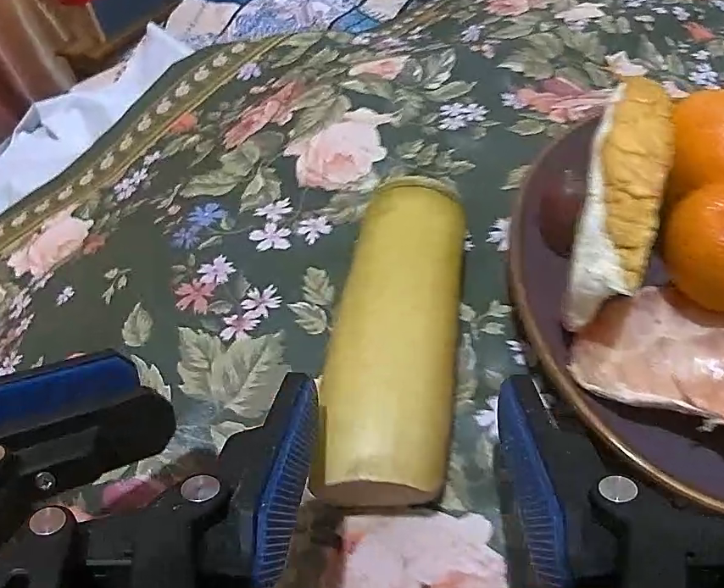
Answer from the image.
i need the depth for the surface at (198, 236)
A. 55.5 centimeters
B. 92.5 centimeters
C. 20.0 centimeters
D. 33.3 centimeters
C. 20.0 centimeters
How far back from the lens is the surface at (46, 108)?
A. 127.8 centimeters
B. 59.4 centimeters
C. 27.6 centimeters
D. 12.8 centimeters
B. 59.4 centimeters
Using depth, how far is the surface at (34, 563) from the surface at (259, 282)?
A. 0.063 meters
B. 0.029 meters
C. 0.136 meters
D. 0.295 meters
C. 0.136 meters
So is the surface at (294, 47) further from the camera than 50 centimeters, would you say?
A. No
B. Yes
A. No
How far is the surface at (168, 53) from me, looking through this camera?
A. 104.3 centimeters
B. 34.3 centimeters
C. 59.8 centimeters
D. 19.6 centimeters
C. 59.8 centimeters
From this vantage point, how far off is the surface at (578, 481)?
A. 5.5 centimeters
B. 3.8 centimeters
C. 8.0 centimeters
C. 8.0 centimeters
